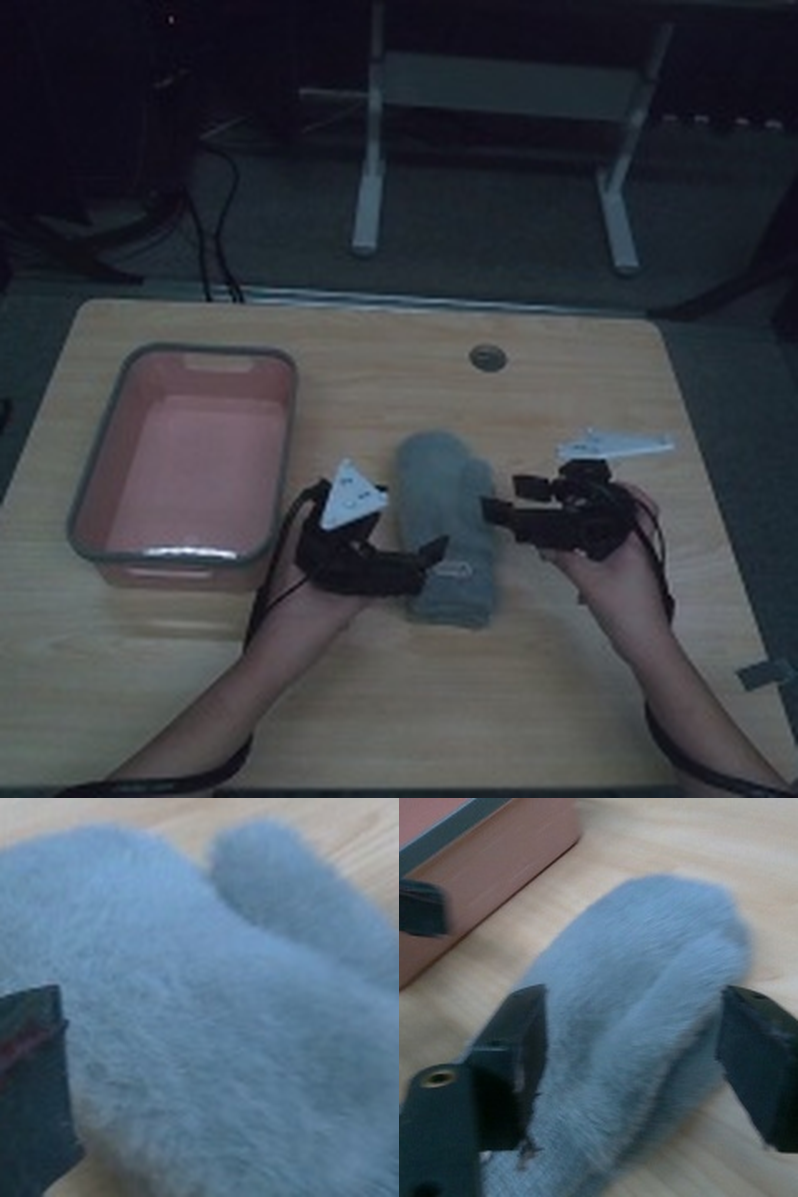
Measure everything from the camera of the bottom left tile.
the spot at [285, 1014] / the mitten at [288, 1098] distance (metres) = 0.018
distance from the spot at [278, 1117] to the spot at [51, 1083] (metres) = 0.061
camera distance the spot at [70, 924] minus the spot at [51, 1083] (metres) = 0.086
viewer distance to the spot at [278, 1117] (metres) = 0.138
